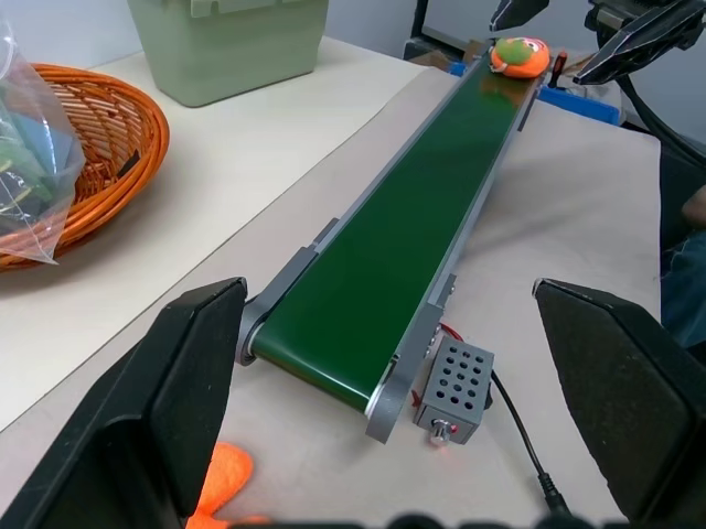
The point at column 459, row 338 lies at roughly 34.8 cm from the camera.
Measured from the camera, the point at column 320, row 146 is 54.1 cm away.
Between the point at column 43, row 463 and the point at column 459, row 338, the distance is 31.9 cm.
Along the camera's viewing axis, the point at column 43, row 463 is 5.5 cm out.
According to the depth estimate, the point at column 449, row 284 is 31.1 cm from the camera.
